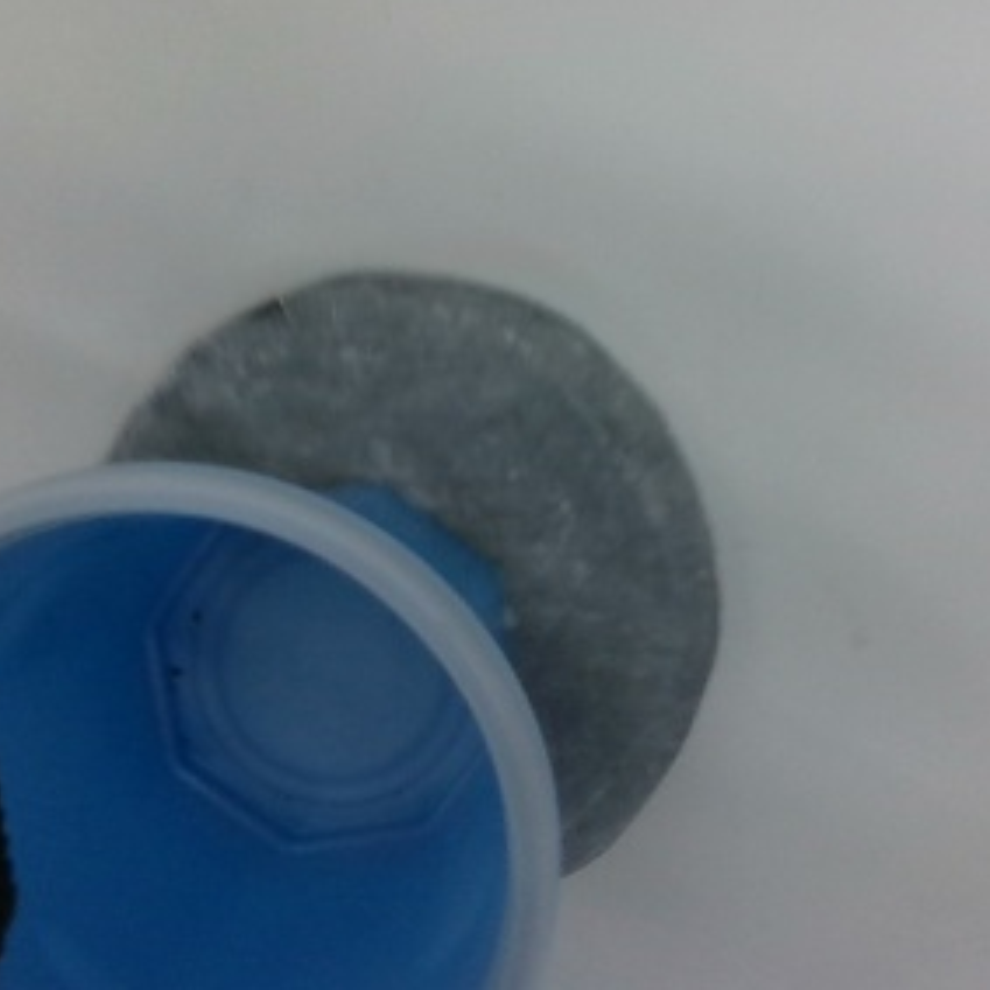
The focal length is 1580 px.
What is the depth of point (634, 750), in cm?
21.7
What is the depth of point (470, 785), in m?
0.219
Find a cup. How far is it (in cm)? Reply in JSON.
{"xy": [211, 711], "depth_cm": 22.1}
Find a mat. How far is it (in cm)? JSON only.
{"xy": [526, 446], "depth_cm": 21.4}
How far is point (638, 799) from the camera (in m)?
0.218
